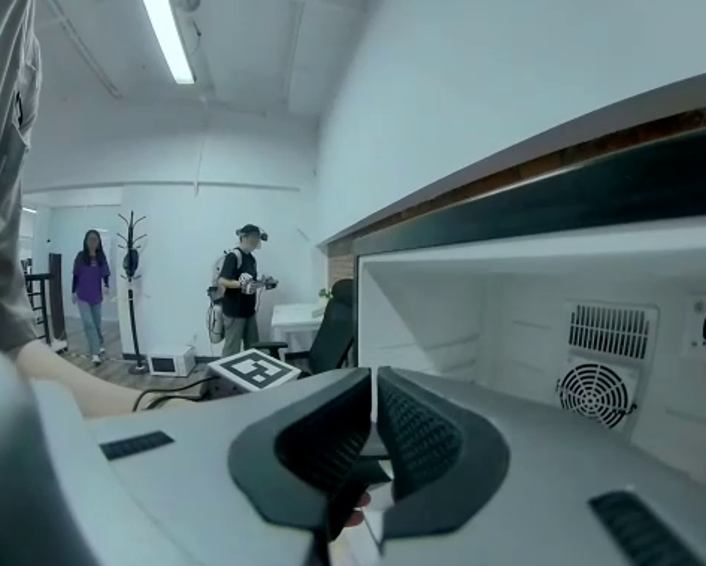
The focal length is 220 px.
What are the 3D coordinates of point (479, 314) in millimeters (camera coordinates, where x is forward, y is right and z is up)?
(310, 190, -51)

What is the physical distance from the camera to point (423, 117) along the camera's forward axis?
1.826 ft

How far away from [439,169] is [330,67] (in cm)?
215.9

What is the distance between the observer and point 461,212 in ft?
0.322

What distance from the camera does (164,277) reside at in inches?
89.02

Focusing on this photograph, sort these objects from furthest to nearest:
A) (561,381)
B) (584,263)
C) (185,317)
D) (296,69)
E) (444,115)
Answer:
(185,317)
(296,69)
(444,115)
(561,381)
(584,263)

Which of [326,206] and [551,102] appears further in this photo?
[326,206]

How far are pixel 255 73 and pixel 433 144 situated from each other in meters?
2.607

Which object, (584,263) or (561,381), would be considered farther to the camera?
(561,381)

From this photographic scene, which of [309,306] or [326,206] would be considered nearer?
[326,206]

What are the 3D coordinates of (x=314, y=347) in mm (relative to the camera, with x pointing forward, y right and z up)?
(1597, -278, -459)

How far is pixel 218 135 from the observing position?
2238 mm

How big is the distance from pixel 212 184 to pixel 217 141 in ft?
1.850

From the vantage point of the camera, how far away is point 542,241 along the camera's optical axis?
60mm

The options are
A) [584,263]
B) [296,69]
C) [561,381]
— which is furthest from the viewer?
[296,69]

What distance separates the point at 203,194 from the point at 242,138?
33.26 inches

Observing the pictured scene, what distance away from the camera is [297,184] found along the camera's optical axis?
262.1 cm

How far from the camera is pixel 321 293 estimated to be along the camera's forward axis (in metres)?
2.521

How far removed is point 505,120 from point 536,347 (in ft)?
1.319

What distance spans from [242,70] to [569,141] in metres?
2.953

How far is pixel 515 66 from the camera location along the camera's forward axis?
0.806ft

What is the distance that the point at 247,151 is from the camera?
2.379 m

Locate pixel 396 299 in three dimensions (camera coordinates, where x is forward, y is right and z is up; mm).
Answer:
(272, 53, -21)
